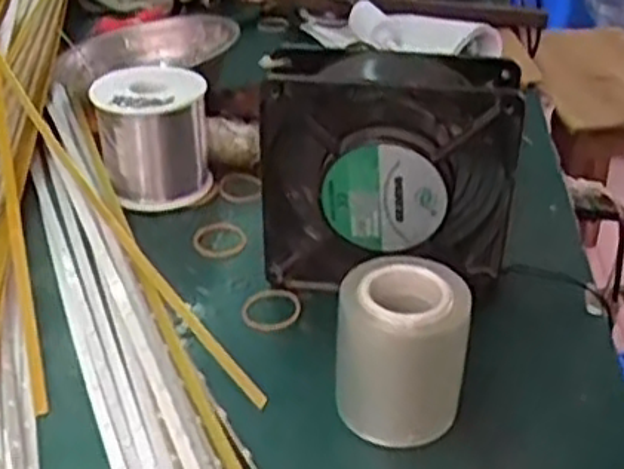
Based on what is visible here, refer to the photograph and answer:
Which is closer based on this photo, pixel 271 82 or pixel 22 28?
pixel 271 82

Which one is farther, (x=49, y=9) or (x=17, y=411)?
(x=49, y=9)

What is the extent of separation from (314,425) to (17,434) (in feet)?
0.412

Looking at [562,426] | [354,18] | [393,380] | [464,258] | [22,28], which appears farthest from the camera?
[354,18]

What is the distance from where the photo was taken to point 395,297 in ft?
1.197

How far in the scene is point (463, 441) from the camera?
1.253ft

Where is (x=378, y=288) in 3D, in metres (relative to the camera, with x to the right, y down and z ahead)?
(0.028, 0.023, 0.364)

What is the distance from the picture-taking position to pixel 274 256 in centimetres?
45.4

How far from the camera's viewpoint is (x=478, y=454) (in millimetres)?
381

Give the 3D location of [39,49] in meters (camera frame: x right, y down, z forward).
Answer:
(-0.197, -0.133, 0.633)

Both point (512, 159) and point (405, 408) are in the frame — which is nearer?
point (405, 408)

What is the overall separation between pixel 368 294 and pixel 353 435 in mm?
67

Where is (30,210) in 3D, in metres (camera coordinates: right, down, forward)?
(-0.164, -0.014, 0.511)

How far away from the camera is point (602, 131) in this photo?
1.225 meters

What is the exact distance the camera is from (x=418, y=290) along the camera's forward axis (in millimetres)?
364

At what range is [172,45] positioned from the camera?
65.7 centimetres

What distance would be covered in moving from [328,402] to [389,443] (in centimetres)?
3.8

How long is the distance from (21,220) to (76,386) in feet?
0.413

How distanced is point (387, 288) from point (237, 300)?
0.112 meters

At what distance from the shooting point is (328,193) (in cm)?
42.5

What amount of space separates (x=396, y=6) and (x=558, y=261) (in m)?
0.337

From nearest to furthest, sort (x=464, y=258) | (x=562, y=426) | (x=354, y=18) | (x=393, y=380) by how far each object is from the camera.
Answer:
(x=393, y=380)
(x=562, y=426)
(x=464, y=258)
(x=354, y=18)

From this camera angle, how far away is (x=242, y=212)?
0.520 metres
